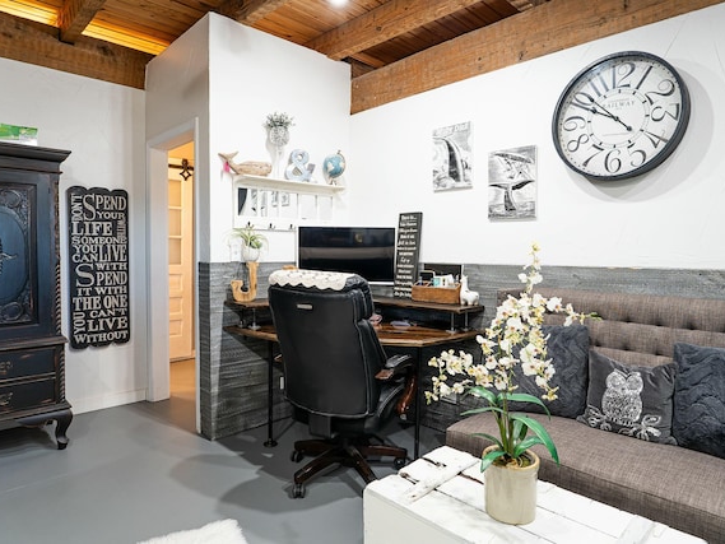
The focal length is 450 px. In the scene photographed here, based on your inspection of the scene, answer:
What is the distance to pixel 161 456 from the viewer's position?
292cm

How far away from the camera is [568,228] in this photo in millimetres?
2676

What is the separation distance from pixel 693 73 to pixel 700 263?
37.3 inches

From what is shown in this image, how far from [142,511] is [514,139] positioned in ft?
9.83

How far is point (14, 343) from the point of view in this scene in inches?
115

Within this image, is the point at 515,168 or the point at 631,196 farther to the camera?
the point at 515,168

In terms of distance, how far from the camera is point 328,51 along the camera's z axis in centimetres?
376

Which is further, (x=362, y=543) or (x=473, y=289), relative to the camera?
(x=473, y=289)

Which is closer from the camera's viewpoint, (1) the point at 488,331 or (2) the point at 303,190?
(1) the point at 488,331

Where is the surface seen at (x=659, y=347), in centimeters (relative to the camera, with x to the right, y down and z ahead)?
(144, 36, 216)

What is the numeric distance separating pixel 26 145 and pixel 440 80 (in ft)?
9.26

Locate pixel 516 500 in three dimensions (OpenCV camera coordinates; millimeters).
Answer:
(468, 691, 1361)

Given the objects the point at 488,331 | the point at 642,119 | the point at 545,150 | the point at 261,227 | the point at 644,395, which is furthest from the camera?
the point at 261,227

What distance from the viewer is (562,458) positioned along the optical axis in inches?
72.9

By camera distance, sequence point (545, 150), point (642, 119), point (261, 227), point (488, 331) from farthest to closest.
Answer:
point (261, 227) > point (545, 150) > point (642, 119) > point (488, 331)

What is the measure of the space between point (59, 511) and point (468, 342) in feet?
8.17

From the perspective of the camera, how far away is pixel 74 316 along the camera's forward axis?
367 centimetres

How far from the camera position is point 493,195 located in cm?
301

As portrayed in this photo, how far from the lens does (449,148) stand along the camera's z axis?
325cm

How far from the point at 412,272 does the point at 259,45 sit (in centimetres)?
202

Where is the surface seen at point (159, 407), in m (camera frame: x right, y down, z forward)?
(-1.70, 1.14, 3.85)

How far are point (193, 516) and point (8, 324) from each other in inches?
71.3

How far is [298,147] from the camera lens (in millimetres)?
3631
